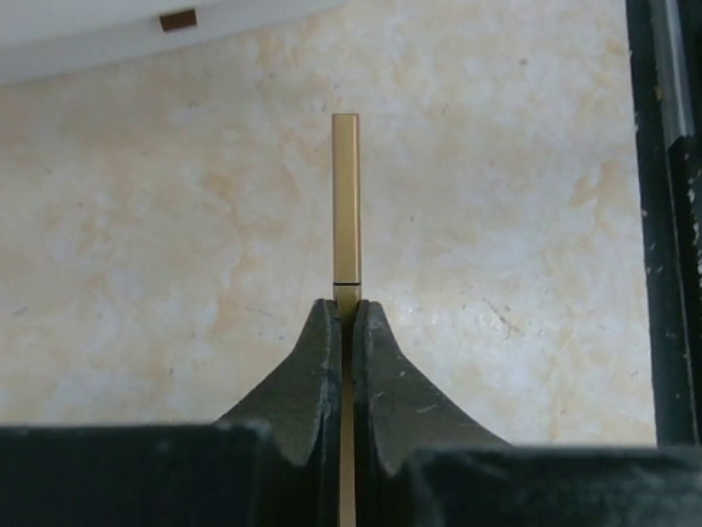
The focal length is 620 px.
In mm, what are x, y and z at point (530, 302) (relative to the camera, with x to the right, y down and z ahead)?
(109, 23, 378)

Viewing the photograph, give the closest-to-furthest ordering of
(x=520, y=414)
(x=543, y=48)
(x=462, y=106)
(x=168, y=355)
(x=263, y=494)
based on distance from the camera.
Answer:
(x=263, y=494) < (x=168, y=355) < (x=520, y=414) < (x=462, y=106) < (x=543, y=48)

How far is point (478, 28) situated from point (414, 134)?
111 mm

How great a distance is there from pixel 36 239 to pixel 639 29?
46.2 centimetres

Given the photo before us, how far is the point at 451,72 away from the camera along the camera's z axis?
1.411ft

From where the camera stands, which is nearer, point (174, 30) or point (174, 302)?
point (174, 302)

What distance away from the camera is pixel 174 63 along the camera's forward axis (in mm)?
394

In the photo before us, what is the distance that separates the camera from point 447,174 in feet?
1.311

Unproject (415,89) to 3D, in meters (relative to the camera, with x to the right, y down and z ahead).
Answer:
(0.044, -0.119, 0.419)

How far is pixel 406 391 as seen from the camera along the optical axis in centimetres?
9.3

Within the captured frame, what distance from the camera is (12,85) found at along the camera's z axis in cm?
36.8

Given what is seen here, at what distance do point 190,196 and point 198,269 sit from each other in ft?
0.151

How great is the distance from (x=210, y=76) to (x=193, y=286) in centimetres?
14.2

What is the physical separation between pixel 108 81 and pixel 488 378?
11.50 inches

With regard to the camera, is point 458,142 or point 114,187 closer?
point 114,187

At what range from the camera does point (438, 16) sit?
1.463ft

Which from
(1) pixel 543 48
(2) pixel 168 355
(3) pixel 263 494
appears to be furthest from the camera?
(1) pixel 543 48

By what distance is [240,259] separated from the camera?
355mm

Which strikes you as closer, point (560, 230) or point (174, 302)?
point (174, 302)

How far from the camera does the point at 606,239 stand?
0.403 metres

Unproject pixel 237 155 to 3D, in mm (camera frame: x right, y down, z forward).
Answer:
(-69, -66, 378)

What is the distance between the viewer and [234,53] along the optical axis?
40.4cm

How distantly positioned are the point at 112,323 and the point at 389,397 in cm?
27.5
